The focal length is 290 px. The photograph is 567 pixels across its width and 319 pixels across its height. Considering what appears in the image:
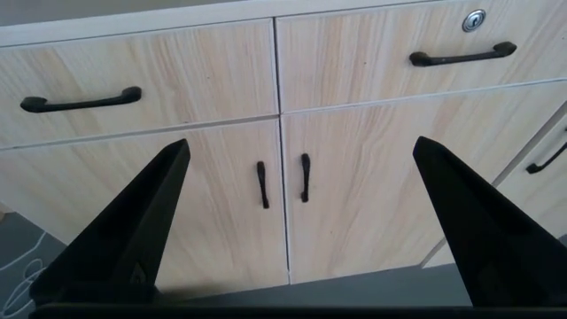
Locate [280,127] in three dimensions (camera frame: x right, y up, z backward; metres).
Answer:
(-0.004, 0.050, -0.457)

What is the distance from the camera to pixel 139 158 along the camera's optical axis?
1.495ft

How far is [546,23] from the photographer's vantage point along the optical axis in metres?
0.395

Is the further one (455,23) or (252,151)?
(252,151)

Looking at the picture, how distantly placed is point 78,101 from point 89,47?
8.3 centimetres

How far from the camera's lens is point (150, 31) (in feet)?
0.975

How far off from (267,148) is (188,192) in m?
0.188

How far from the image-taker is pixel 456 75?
443 mm

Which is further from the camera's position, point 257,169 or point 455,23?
point 257,169

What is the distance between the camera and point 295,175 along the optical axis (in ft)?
1.885

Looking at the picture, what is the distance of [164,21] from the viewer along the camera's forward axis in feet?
0.960

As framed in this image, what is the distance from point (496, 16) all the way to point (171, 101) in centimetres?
43.5

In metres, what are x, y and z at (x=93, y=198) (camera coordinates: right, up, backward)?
(-0.346, -0.072, -0.530)

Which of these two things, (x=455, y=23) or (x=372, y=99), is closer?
(x=455, y=23)

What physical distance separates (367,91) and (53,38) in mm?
382

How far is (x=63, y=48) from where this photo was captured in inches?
11.58

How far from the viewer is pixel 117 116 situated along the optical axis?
37.8 cm
